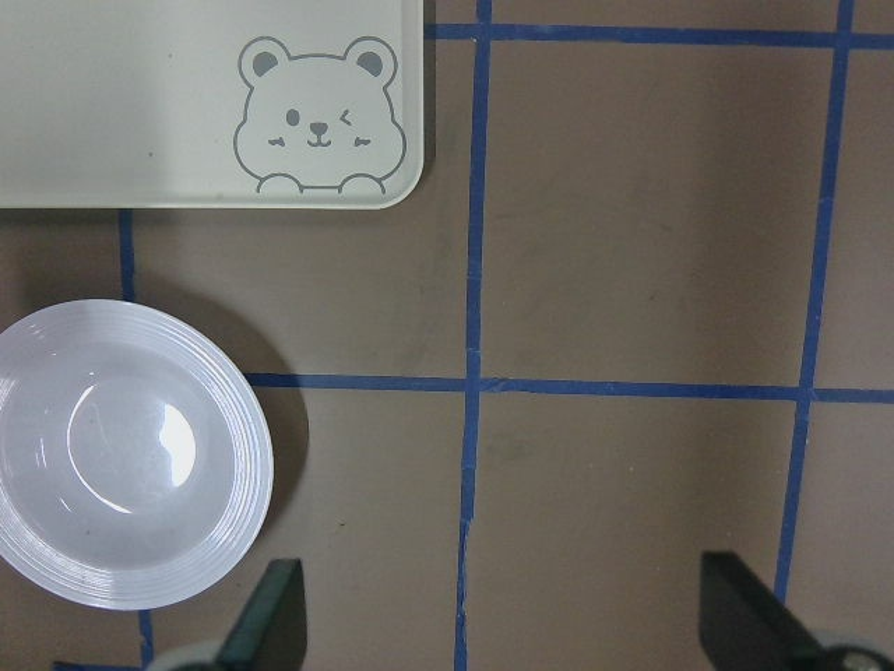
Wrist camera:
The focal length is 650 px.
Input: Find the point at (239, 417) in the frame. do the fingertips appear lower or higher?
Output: In the frame, the fingertips appear lower than the point at (239, 417).
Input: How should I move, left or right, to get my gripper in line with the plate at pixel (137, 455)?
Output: Left.
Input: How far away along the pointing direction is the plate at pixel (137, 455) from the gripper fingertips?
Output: That'd be 31.2 centimeters.
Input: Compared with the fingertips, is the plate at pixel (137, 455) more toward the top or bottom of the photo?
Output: The plate at pixel (137, 455) is closer to the top edge than the fingertips.
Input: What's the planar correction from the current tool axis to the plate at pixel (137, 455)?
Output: It's 24.3 centimeters left and 5.9 centimeters down in the gripper's frame.
